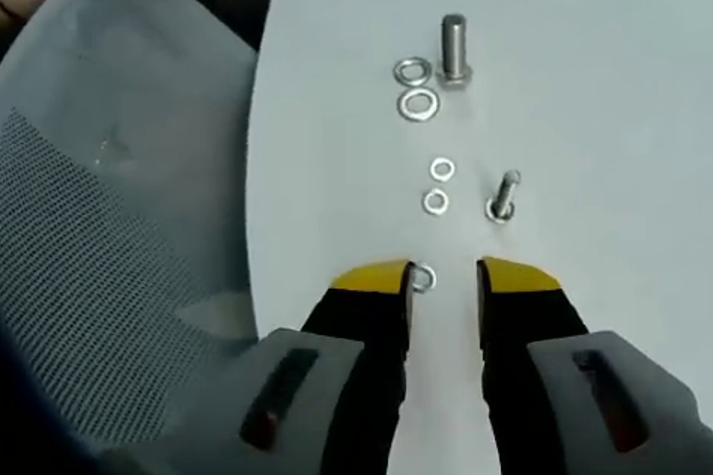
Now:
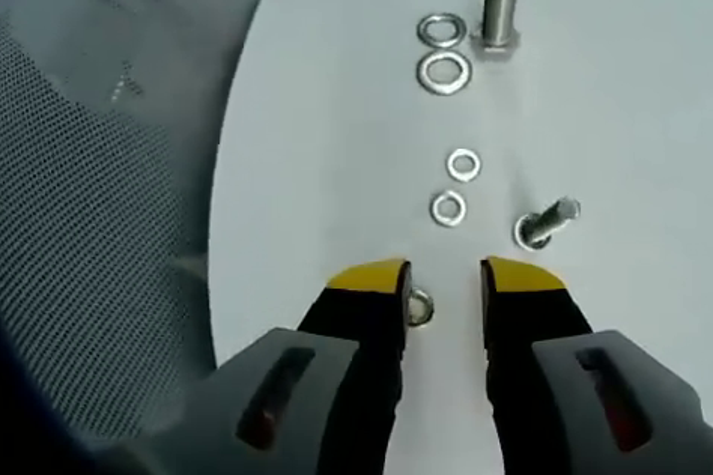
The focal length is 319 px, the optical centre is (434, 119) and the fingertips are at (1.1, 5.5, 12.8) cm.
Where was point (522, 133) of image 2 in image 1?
[483, 141]
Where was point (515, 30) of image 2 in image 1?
[468, 66]
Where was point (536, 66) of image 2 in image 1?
[491, 90]
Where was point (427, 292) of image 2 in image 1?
[429, 264]
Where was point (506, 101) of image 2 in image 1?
[469, 121]
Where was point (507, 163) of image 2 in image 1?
[476, 166]
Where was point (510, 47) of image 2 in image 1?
[467, 78]
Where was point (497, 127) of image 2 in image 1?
[465, 141]
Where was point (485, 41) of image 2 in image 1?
[447, 76]
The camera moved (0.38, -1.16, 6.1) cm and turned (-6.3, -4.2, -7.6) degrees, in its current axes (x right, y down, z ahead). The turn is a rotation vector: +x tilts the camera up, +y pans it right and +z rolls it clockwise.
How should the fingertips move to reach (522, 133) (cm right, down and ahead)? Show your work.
Match in image 1: (483, 141)
Lens distortion: small
With the camera's turn undone = (483, 141) rotated by (6.3, 4.2, 7.6) degrees = (506, 114)
Parallax in y = 114 − 133 = -19 px
Pixels from centre = 114 − 119 = -5 px
Depth = (focal length × move down − pixels from centre × move ahead) / parallax = (319 × (-1.16) − (-5) × 6.1) / (-19) = (-370.04 − (-30.5)) / (-19) = -339.54 / (-19) = 17.9 cm
Right of the camera ≈ 5.1 cm
Down from the camera ≈ 0.8 cm
From the fingertips = (right, down, depth) − fingertips = (5.1, 0.8, 17.9) − (1.1, 5.5, 12.8) = (4.0, -4.7, 5.1) cm
Between the fingers? no
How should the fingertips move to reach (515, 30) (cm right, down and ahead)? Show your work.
Match in image 1: (468, 66)
Lens distortion: too large to triangulate
Depth ≈ 20.7 cm
Right of the camera ≈ 5.5 cm
Down from the camera ≈ -6.1 cm
From the fingertips = (right, down, depth) − fingertips = (5.5, -6.1, 20.7) − (1.1, 5.5, 12.8) = (4.4, -11.6, 7.9) cm
Between the fingers? no
